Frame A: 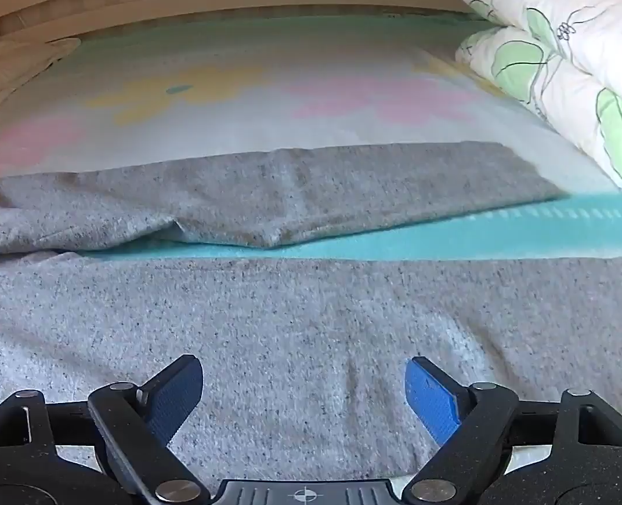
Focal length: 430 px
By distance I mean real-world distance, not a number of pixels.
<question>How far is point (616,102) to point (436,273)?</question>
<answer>32.7 cm.</answer>
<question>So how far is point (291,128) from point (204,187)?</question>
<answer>16.7 cm.</answer>
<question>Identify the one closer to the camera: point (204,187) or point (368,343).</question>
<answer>Point (368,343).</answer>
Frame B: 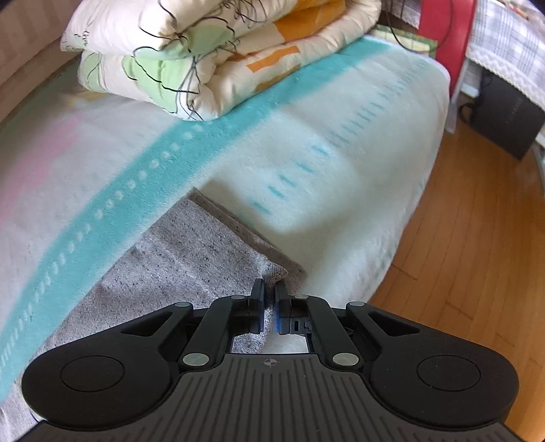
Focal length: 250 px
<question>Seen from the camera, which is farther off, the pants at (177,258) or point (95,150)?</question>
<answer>Point (95,150).</answer>
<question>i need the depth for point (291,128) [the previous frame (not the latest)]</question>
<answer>54.2 cm.</answer>
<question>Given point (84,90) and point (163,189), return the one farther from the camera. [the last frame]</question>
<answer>Point (84,90).</answer>
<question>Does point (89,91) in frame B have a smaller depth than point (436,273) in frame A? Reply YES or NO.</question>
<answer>NO.</answer>
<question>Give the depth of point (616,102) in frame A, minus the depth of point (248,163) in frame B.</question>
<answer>13.5 cm.</answer>
